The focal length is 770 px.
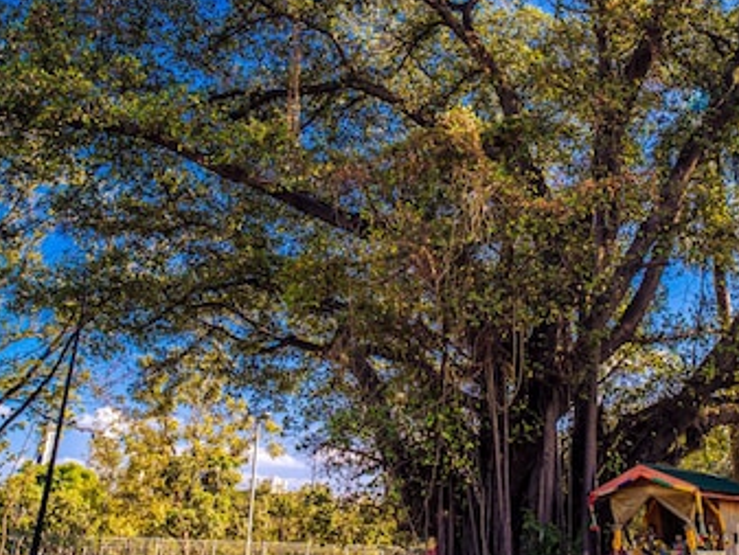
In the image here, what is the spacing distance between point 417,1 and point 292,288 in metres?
4.66

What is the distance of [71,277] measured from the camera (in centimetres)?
1030

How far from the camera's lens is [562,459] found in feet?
29.4

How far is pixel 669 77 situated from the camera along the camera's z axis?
8875mm

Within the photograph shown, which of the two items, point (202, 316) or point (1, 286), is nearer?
point (202, 316)

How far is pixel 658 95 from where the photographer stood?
8.62m

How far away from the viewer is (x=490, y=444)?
336 inches

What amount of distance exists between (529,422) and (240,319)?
4.31m

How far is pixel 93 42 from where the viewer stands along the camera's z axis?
351 inches

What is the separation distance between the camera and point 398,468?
8721 mm

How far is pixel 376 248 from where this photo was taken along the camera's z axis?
24.1 ft

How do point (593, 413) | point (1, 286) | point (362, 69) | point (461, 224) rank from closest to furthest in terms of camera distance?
point (461, 224)
point (593, 413)
point (362, 69)
point (1, 286)

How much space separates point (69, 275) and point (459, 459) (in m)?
5.72

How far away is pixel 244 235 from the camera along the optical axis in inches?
370

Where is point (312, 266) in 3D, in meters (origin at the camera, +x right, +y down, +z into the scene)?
(-0.55, -0.11, 7.72)

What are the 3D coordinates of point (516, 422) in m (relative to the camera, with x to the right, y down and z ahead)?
(1.70, 1.66, 8.78)

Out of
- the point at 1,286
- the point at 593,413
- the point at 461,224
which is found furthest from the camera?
the point at 1,286

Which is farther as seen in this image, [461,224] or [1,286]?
[1,286]

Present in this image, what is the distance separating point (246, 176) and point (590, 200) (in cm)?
365

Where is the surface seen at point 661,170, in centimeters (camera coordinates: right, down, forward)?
(319, -117, 813)

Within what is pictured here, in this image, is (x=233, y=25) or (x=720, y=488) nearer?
(x=720, y=488)

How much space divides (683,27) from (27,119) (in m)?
7.27

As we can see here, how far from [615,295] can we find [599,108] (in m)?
2.01
